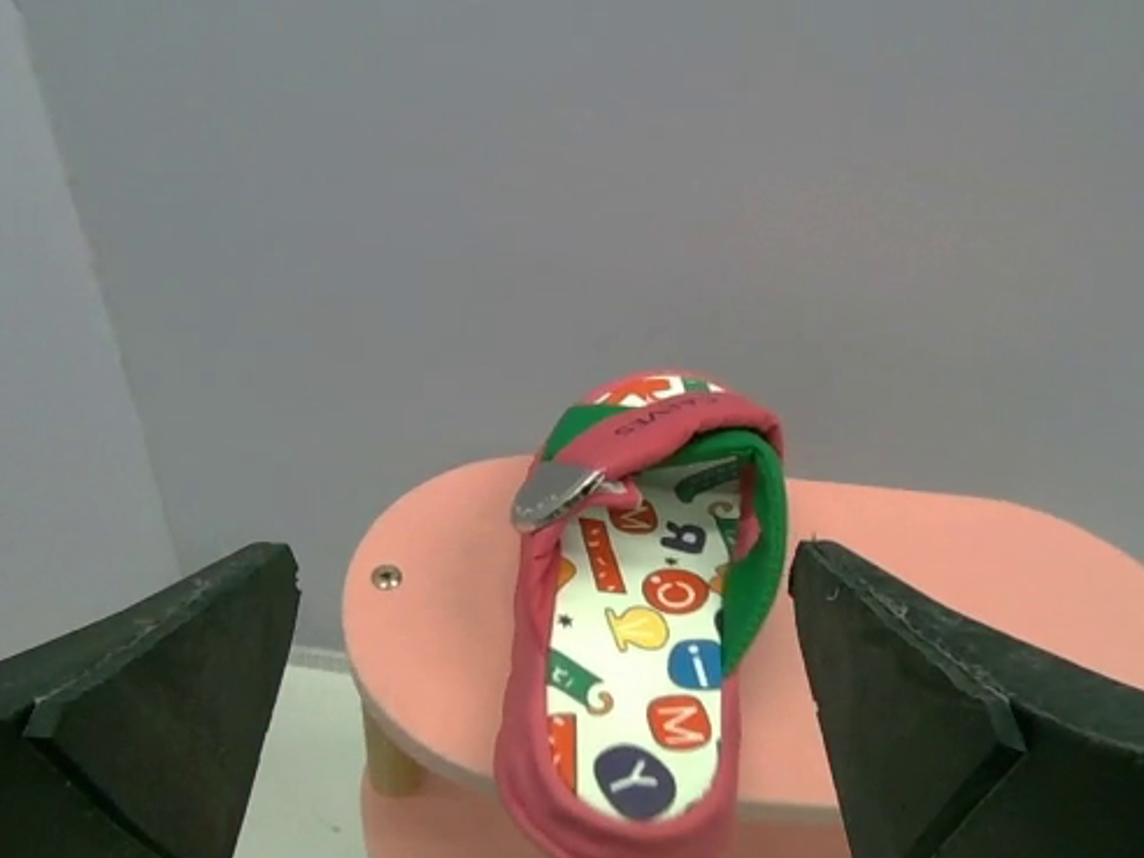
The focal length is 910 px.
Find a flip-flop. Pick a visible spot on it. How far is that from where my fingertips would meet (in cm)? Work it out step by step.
Where the fingertips would meet: pixel (543, 556), depth ≈ 14.9 cm
Flip-flop: pixel (635, 791), depth ≈ 28.3 cm
Forward = object depth - fingertip depth = 28.3 - 14.9 = 13.4 cm
Right of the fingertips ≈ 2.4 cm
Down from the fingertips ≈ 8.8 cm
Total distance = √(forward² + right² + down²) = √(13.4² + 2.4² + 8.8²) = 16.2 cm
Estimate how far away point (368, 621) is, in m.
0.367
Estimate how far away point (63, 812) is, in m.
0.082
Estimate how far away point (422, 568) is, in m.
0.390
